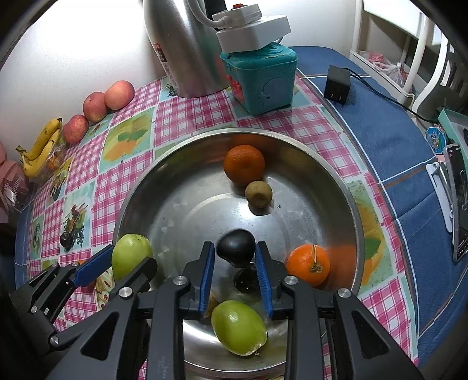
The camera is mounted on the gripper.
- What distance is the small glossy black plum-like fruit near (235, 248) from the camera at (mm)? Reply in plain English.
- The estimated depth of the small glossy black plum-like fruit near (235, 248) from the camera is 113 mm.
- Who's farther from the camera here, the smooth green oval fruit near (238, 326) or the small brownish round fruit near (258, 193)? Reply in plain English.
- Between the smooth green oval fruit near (238, 326) and the small brownish round fruit near (258, 193), the one lying at greater depth is the small brownish round fruit.
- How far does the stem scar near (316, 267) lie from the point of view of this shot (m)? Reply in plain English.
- The camera is separated from the stem scar near (316, 267) by 0.118 m.
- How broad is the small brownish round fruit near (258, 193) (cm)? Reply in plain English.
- Measured across, the small brownish round fruit near (258, 193) comes to 2.4 cm.
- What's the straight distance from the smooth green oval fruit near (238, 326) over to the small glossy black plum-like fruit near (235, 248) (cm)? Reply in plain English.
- Straight-line distance, the smooth green oval fruit near (238, 326) to the small glossy black plum-like fruit near (235, 248): 6.2 cm.
